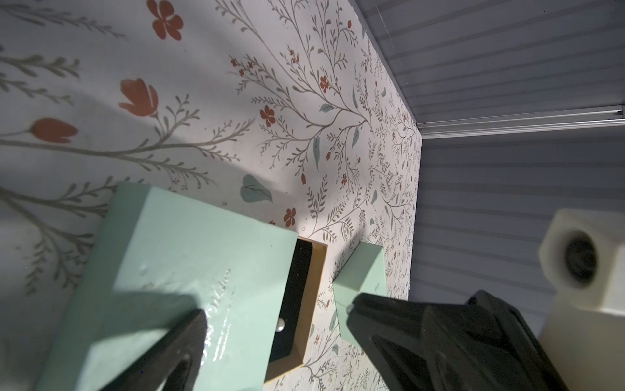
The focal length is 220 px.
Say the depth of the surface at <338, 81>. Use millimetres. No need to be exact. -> ~246 millimeters
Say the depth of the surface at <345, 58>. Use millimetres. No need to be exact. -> ~257 millimeters
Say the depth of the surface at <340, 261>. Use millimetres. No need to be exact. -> ~283 millimeters
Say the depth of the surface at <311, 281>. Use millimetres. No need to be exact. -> ~171 millimeters
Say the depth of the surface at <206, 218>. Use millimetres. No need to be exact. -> ~92 millimeters
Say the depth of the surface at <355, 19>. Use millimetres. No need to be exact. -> ~272 millimeters
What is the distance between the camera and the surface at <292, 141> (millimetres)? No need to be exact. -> ~189 millimeters
